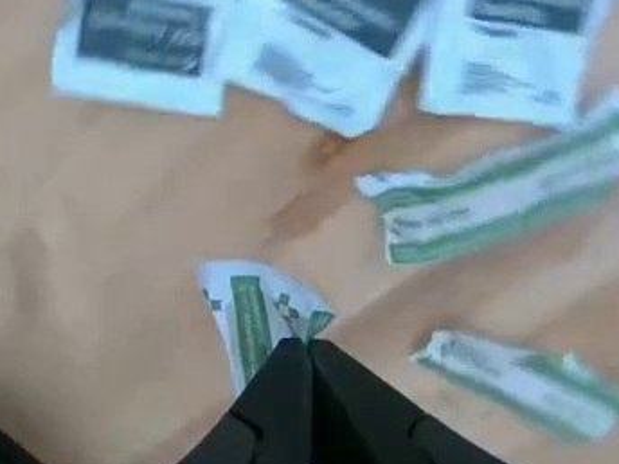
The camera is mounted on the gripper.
Compare the depth of the spot at pixel column 56, row 164 and the spot at pixel column 533, row 178. Which is farther?

The spot at pixel column 533, row 178

Estimate depth: the spot at pixel column 139, row 374. (Unit: inches)

7.8 inches

How far from the camera would you say the spot at pixel column 542, row 56 is in inches?

7.0 inches

